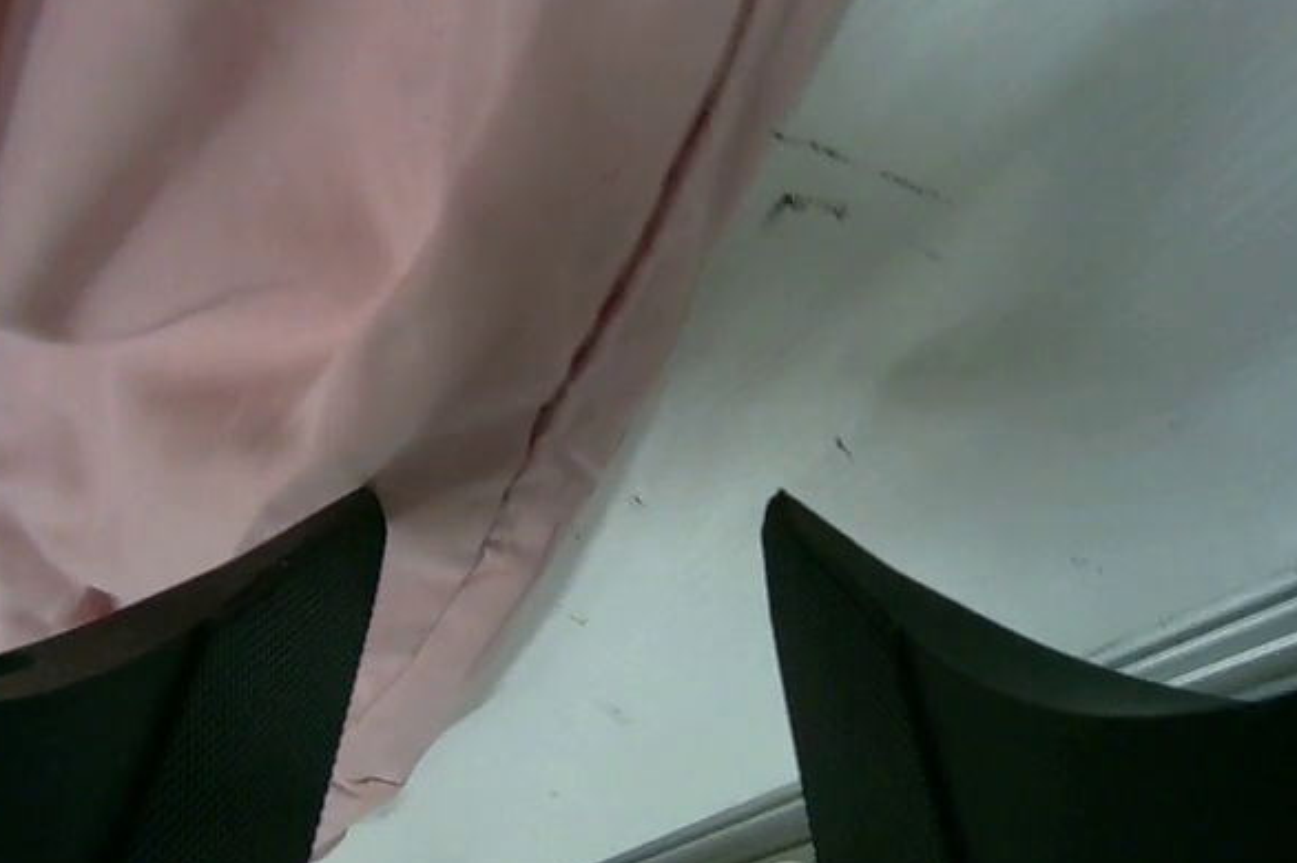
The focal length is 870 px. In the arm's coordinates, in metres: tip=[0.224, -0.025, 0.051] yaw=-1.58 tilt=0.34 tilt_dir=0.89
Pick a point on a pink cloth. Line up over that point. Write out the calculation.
Pink cloth: pixel (319, 182)
Spot straight below the gripper: (616, 405)
Gap right in the picture ~ -0.052 m
Gap up in the picture ~ 0.044 m
Picture right, in the arm's axes = (cos(yaw), sin(yaw)) = (cos(-1.58), sin(-1.58)) = (-0.009, -1.000)
Picture up, in the arm's axes = (-sin(yaw), cos(yaw)) = (1.000, -0.009)
Move = gap right * picture right + gap up * picture up = -0.052 * (-0.009, -1.000) + 0.044 * (1.000, -0.009) = (0.044, 0.052) m
New position = tip + move = (0.224, -0.025) + (0.044, 0.052) = (0.268, 0.027) m
Distance to move = sqrt(0.044**2 + 0.052**2) = 0.068 m
Already lined up (within 0.02 m)? 0.068 >= 0.02, so no
